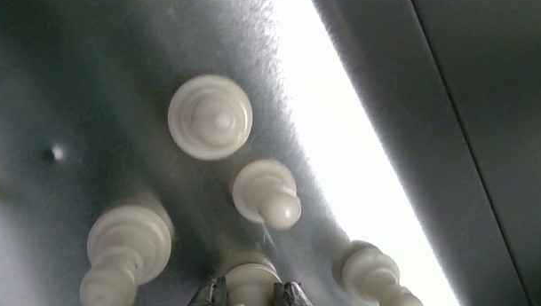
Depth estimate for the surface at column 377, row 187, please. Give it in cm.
10.8 centimeters.
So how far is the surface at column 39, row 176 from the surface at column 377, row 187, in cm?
8.8 centimeters.
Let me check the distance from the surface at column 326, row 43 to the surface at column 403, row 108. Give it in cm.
2.8 centimeters.
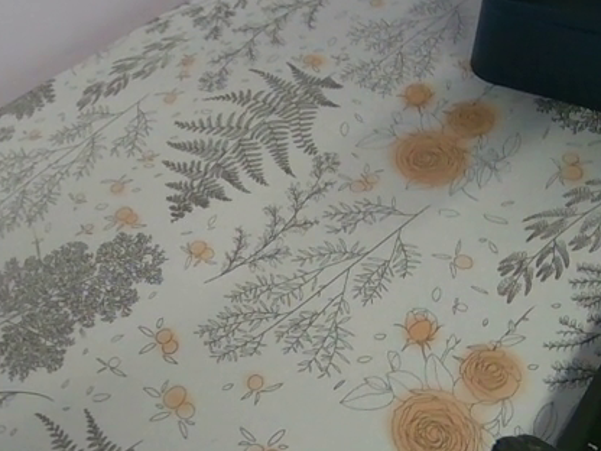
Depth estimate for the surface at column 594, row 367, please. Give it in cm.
32.4 centimeters.
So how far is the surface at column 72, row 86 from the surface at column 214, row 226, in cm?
19.2 centimeters.
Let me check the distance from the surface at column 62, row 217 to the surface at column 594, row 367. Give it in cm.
31.2 centimeters.
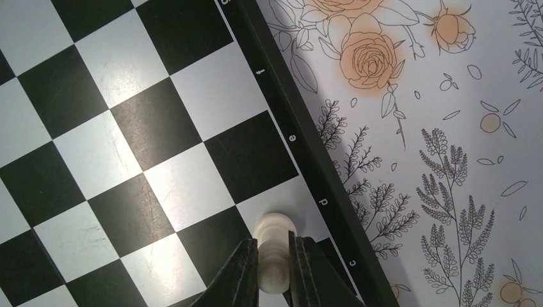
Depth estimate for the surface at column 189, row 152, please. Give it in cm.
12.3 centimeters.
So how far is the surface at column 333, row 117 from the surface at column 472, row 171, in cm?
7.3 centimeters.
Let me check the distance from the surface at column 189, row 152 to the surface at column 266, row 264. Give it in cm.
6.1 centimeters.
